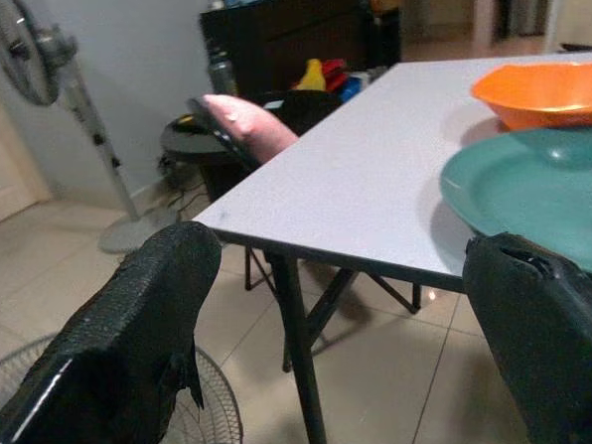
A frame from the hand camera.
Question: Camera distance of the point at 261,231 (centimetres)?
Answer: 37.4 cm

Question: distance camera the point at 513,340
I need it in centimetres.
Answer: 7.8 cm

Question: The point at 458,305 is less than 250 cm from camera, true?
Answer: yes

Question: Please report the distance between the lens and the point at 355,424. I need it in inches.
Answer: 34.3 in

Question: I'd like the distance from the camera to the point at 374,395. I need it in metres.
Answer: 0.912 m

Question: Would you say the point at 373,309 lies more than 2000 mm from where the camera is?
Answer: no

